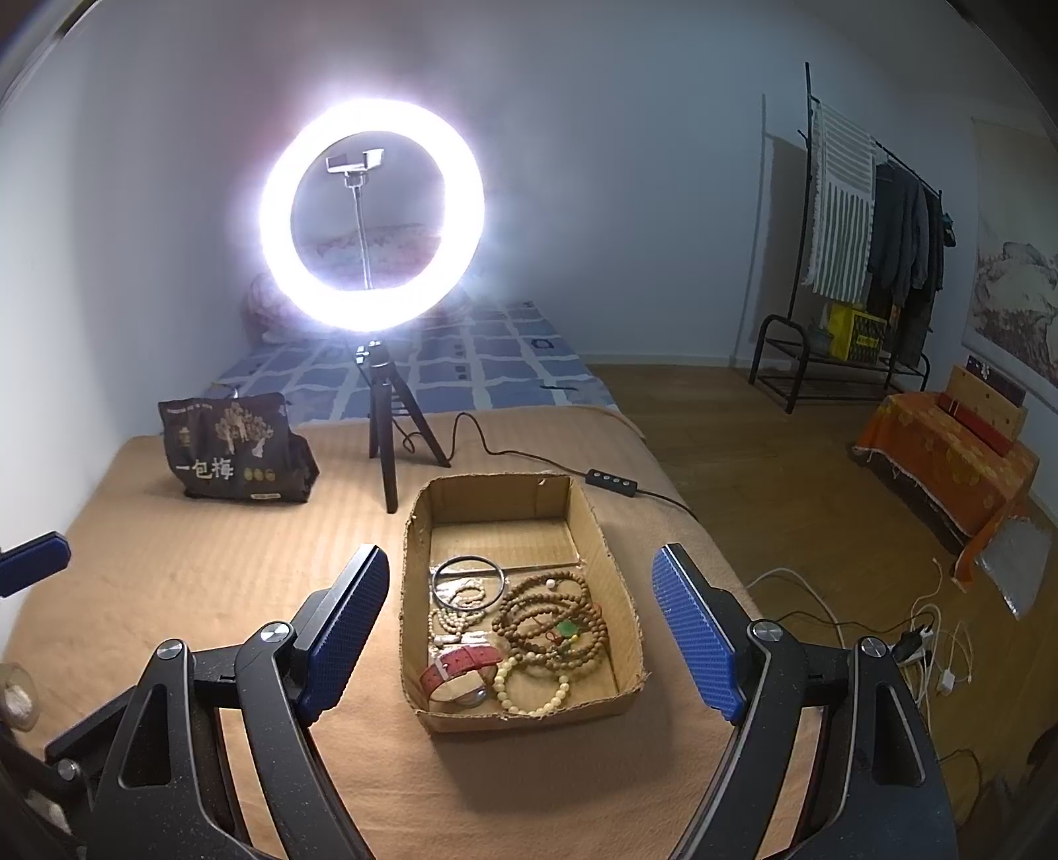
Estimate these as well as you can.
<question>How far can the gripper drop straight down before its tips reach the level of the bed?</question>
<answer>The drop is 226 mm.</answer>
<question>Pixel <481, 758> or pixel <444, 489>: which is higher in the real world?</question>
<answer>Pixel <444, 489> is higher.</answer>
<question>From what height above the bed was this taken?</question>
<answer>It's 322 mm up.</answer>
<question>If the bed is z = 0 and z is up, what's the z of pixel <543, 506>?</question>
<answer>It's 26 mm up.</answer>
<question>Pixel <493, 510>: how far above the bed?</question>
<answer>Its height is 23 mm.</answer>
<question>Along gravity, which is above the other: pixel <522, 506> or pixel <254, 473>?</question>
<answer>It's pixel <254, 473>.</answer>
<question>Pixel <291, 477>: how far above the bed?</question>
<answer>It's 43 mm up.</answer>
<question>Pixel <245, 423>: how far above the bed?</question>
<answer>It's 113 mm up.</answer>
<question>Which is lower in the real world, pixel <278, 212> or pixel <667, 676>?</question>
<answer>It's pixel <667, 676>.</answer>
